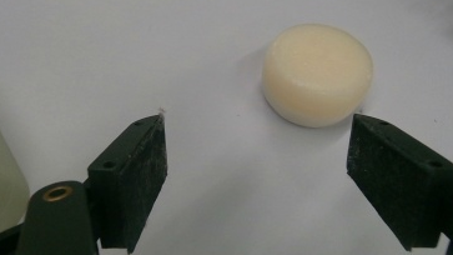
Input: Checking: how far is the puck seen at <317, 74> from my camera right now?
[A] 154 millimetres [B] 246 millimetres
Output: [A]
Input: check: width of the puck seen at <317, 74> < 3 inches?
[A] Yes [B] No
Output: [A]
